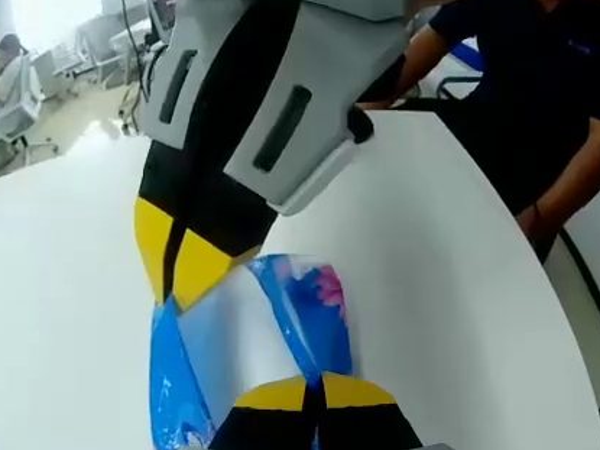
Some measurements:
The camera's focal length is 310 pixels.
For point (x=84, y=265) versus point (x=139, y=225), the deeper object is point (x=84, y=265).
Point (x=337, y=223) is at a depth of 10.7 in.
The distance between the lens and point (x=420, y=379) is 7.0 in.
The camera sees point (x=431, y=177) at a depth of 12.5 in.
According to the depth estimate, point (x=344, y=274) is 9.3 in from the camera.
